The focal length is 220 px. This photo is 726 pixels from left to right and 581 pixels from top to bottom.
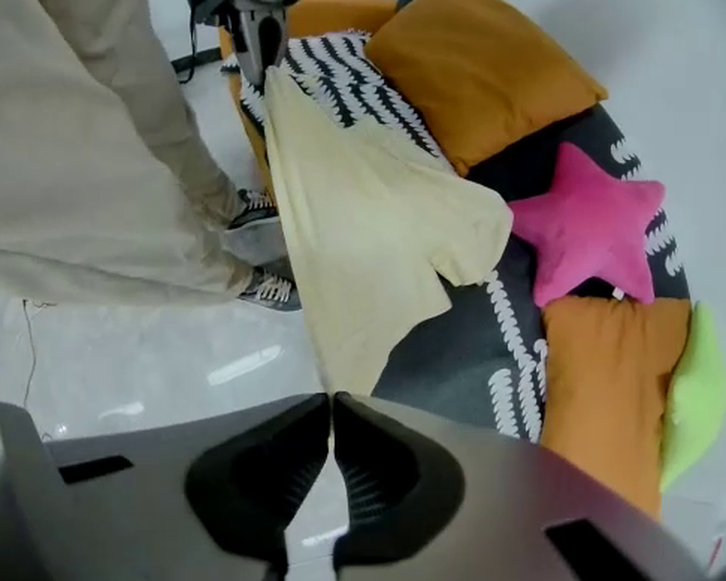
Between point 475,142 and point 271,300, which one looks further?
point 271,300

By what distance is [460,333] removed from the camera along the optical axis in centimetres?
38.2

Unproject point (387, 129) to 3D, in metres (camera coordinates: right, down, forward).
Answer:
(0.063, -0.348, 0.428)

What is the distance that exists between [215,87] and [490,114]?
1.41 metres

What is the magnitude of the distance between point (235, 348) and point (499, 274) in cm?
77.7

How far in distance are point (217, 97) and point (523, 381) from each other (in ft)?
5.53

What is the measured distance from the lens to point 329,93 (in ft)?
1.30

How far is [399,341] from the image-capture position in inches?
14.07

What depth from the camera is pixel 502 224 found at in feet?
1.27

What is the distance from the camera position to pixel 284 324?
28.56 inches

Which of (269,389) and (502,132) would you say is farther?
(269,389)

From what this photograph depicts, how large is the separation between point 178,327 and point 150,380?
23.4cm

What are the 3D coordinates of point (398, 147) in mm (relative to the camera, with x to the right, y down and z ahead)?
(79, -293, 419)

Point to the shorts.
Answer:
(357,227)

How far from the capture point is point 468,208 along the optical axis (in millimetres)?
390

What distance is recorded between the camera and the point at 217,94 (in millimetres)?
827

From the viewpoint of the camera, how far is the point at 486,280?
1.375 ft

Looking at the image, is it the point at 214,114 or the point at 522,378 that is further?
the point at 214,114
